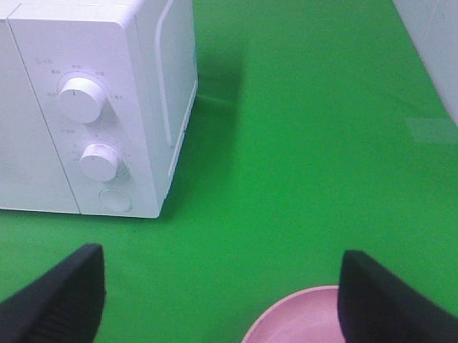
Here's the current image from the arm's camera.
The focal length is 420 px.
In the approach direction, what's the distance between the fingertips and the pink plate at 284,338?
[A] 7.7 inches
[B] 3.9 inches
A

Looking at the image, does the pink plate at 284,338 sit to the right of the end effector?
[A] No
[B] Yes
B

